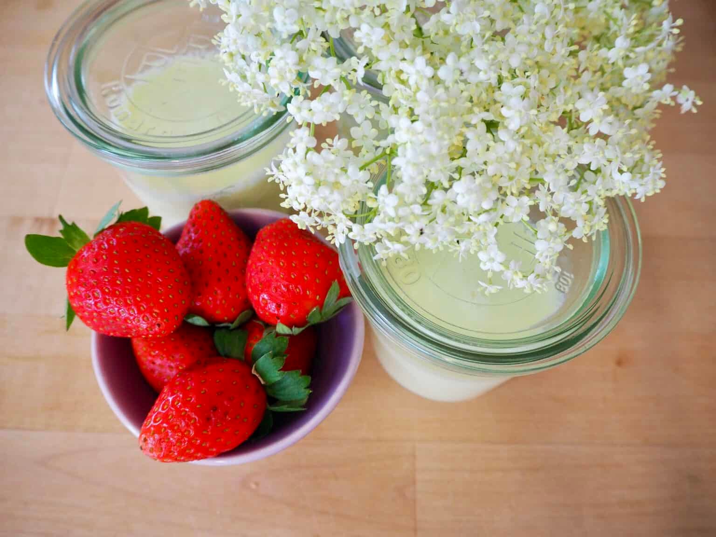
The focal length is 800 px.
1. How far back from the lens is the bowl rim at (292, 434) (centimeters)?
28.3 cm
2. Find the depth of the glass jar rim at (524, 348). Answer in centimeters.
26.5 cm
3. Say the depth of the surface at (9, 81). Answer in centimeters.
40.4 cm
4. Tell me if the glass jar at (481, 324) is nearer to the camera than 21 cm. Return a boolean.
False
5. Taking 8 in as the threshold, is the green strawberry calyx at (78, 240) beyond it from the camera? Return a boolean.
True
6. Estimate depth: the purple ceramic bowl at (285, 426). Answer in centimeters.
29.1 cm
